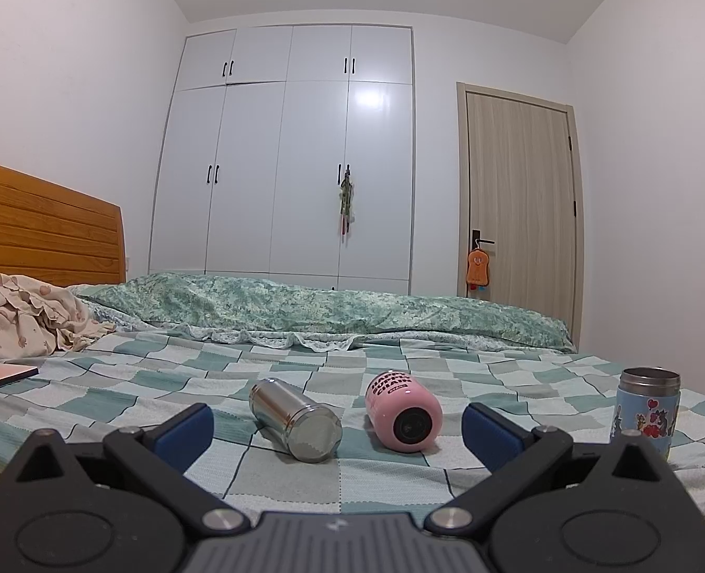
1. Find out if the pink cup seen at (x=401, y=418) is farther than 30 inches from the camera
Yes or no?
No.
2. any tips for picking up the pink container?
grip its sides gently so it doesn't roll
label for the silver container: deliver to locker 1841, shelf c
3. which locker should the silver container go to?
it should go to locker 1841.
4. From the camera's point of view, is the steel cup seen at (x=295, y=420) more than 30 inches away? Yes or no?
No.
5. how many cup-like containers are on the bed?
there are three of them on the bed.
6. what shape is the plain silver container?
a cylinder
